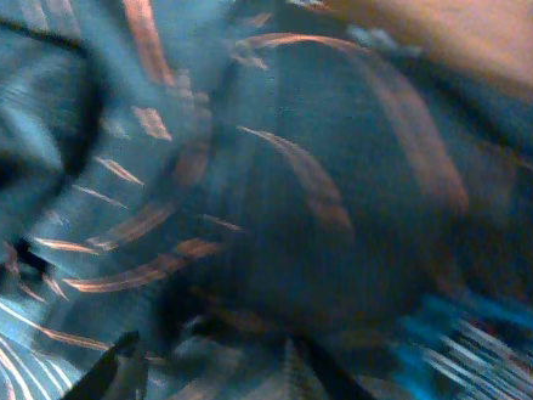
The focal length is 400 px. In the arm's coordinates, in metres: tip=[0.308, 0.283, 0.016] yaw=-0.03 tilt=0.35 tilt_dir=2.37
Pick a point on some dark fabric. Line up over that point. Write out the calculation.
Dark fabric: at (165, 169)
Going straight down, the gripper lands at: (221, 343)
Gap right in the picture ≈ -0.014 m
Gap up in the picture ≈ 0.045 m
Picture right, in the arm's axes = (cos(yaw), sin(yaw)) = (cos(-0.03), sin(-0.03)) = (1.000, -0.030)
Picture up, in the arm's axes = (-sin(yaw), cos(yaw)) = (0.030, 1.000)
Move = gap right * picture right + gap up * picture up = -0.014 * (1.000, -0.030) + 0.045 * (0.030, 1.000) = (-0.013, 0.045) m
Goal = tip + move = (0.308, 0.283) + (-0.013, 0.045) = (0.295, 0.328) m
Distance to move = sqrt((-0.013)^2 + 0.045^2) = 0.047 m
Lined up already (within 0.02 m)? 0.047 >= 0.02, so no
